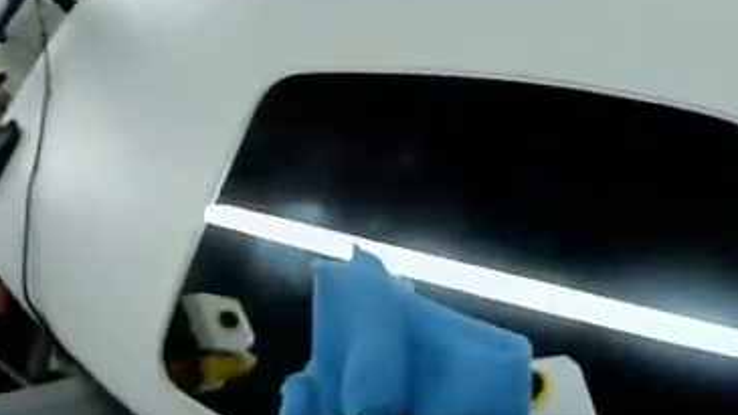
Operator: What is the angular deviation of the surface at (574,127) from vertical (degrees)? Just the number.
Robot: 89
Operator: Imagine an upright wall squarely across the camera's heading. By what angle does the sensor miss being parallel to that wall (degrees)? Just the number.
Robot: 58
